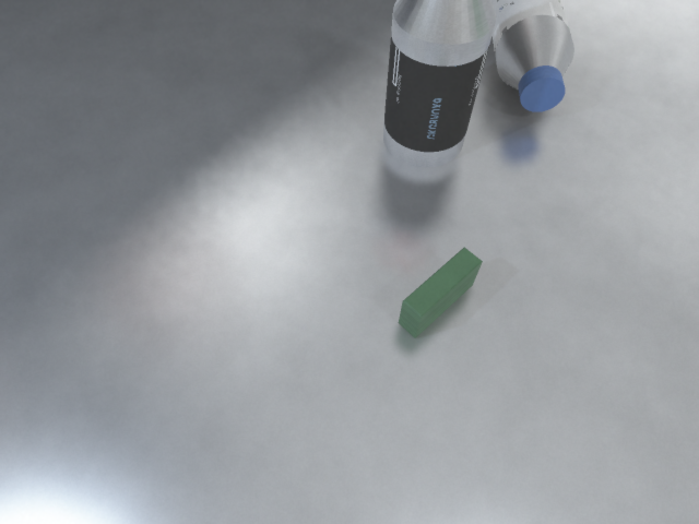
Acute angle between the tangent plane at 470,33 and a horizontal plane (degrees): 59
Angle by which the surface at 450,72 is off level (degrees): 90
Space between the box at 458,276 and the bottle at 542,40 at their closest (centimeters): 14.2
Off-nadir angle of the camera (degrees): 32
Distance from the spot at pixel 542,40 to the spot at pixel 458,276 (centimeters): 19.6
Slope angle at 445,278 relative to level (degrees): 0
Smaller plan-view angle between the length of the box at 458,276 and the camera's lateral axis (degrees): 43
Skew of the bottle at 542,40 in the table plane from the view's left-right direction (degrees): 87
